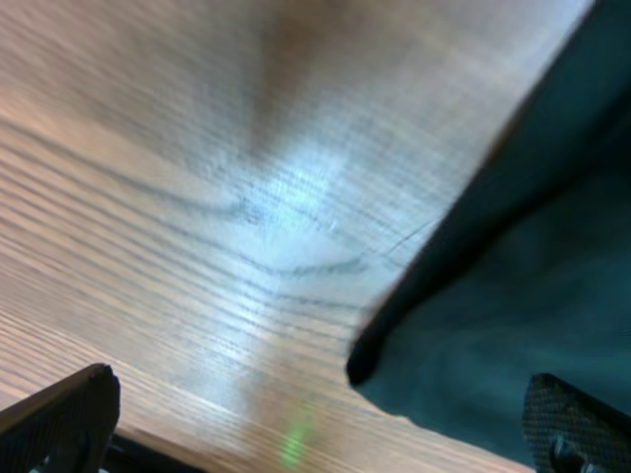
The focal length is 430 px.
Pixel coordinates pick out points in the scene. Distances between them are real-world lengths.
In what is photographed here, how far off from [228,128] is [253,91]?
0.013 meters

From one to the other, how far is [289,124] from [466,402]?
124mm

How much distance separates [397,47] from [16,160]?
0.407ft

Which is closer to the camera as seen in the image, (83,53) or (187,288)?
(83,53)

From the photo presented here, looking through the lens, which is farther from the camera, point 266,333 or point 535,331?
point 266,333

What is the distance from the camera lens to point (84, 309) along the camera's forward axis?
181 mm

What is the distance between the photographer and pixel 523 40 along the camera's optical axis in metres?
0.085

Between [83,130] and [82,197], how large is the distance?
26 mm

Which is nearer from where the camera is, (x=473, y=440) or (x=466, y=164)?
(x=466, y=164)

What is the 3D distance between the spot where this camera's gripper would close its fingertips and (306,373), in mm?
81

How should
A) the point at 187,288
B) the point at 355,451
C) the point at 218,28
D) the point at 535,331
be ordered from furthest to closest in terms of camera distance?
the point at 355,451, the point at 187,288, the point at 535,331, the point at 218,28

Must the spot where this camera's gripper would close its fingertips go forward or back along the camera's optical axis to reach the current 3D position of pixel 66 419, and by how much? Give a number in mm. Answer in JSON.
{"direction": "back", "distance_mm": 18}

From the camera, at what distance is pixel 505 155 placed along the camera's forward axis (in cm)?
10.1

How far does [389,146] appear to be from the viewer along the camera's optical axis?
10.6 centimetres

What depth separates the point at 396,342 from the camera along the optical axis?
149mm

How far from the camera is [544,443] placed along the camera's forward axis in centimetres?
8.6

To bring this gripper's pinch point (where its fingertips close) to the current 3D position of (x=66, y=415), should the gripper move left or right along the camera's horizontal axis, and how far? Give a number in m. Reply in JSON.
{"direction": "left", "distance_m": 0.046}

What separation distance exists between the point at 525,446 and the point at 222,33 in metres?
0.184

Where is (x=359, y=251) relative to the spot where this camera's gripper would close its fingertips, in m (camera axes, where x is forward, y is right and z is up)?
(0.033, 0.012, 0.029)

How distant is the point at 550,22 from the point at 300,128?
0.058 metres

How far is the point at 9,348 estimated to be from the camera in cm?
21.8

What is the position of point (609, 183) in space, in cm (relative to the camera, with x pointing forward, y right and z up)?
(9.9, 6.9, 1.3)

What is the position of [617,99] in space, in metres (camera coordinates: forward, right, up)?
(0.088, 0.063, 0.029)

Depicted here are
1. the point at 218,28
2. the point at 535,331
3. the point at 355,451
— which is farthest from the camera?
the point at 355,451

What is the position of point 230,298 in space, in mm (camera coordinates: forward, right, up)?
(155, -31, -23)

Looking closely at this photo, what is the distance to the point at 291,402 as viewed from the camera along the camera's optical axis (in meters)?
0.189

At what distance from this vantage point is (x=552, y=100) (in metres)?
0.091
